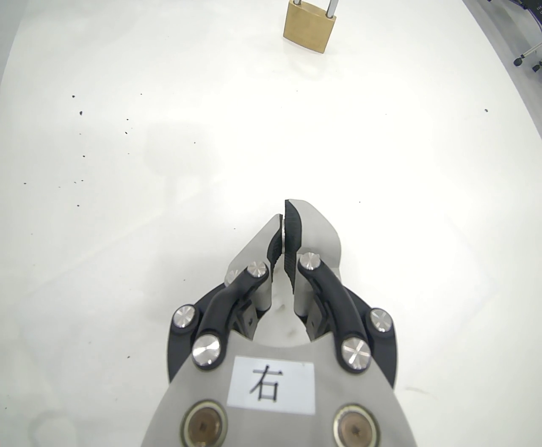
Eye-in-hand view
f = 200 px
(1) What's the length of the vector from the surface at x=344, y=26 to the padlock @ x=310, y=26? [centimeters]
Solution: 5.8
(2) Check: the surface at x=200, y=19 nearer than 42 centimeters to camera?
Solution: Yes
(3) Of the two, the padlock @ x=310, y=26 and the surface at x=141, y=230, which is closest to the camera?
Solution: surface at x=141, y=230
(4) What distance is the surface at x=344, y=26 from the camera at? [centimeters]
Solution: 20.6
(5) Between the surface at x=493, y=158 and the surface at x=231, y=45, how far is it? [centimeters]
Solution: 28.3
